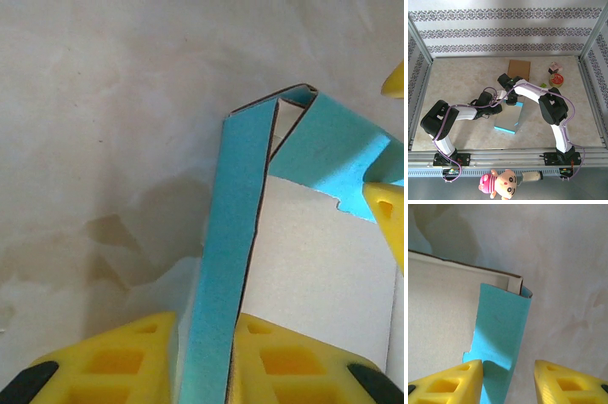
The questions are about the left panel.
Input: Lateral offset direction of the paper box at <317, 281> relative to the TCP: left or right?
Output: Right
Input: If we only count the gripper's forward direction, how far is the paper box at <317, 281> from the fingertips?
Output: 1.6 in
